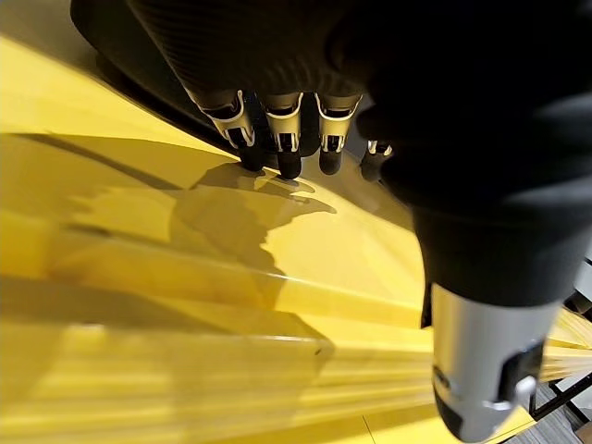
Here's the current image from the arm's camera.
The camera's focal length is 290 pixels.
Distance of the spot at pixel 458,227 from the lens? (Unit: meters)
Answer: 0.054 m
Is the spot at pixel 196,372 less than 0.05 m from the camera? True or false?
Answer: false
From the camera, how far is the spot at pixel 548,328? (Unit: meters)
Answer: 0.062 m
